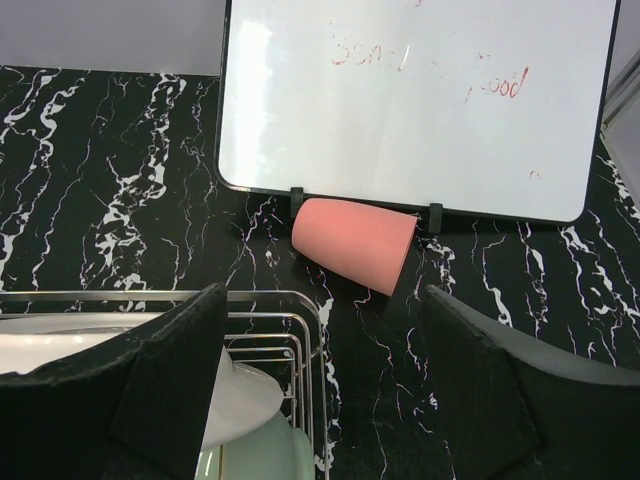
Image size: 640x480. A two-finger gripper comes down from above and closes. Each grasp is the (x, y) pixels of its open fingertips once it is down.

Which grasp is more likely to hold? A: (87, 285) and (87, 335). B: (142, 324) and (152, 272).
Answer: B

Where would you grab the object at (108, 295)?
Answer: [[131, 311], [138, 283]]

